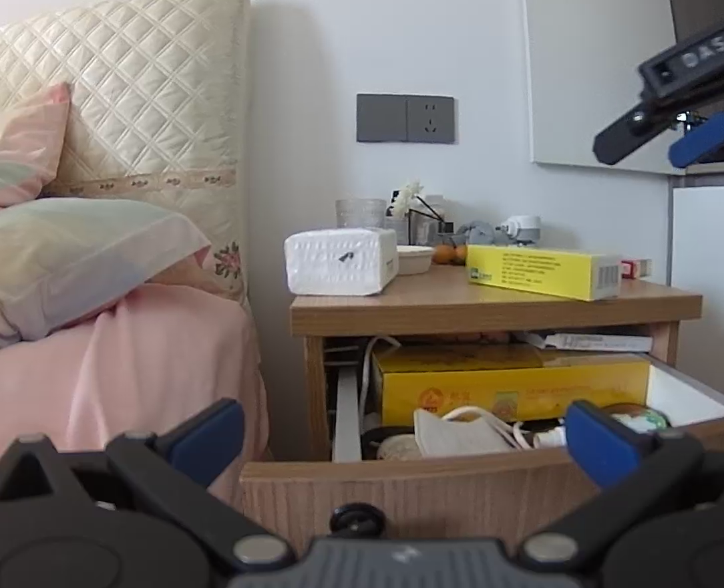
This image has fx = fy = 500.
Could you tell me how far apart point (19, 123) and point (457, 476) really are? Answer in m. roughly 0.735 metres
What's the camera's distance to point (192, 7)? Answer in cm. roughly 64.9 centimetres
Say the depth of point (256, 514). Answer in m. roughly 0.187 metres
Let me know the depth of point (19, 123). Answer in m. roughly 0.563 metres
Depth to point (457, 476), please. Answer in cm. roughly 18.6 centimetres
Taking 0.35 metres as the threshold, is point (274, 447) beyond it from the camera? yes
